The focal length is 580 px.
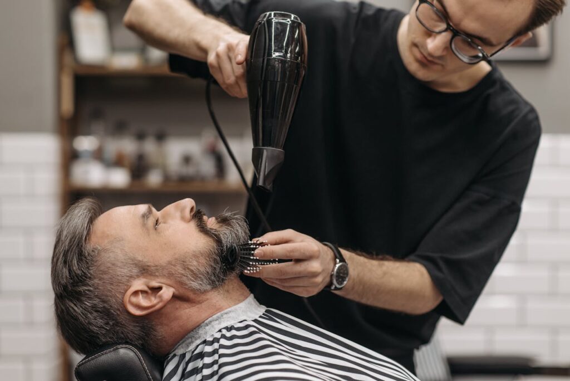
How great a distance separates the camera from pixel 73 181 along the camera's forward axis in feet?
10.1

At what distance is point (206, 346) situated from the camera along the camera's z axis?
1.20 metres

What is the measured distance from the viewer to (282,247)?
3.29 feet

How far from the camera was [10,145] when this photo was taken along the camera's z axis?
2912 mm

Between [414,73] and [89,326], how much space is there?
98 cm

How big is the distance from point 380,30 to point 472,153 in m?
0.40

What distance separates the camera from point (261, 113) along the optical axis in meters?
1.02

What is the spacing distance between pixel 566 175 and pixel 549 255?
0.41m

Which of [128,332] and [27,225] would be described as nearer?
[128,332]

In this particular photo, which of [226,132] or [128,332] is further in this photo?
[226,132]

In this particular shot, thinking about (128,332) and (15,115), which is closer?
(128,332)

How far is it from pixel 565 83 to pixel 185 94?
6.63ft

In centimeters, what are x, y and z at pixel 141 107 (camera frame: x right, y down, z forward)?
(-82, -47, 332)

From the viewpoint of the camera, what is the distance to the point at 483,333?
9.75 feet

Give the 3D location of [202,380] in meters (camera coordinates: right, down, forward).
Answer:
(-0.16, 0.37, 1.14)

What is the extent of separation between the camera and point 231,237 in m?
1.26

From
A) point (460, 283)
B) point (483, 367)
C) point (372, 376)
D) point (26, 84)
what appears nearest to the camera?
point (372, 376)

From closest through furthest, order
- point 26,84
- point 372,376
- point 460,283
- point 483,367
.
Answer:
point 372,376, point 460,283, point 483,367, point 26,84

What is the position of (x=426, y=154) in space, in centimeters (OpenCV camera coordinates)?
(37, -10, 153)

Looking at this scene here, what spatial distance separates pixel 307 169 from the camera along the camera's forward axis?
144 centimetres

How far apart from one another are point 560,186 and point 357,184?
1.89m

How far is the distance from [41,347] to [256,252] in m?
2.34

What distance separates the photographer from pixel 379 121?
4.97 feet
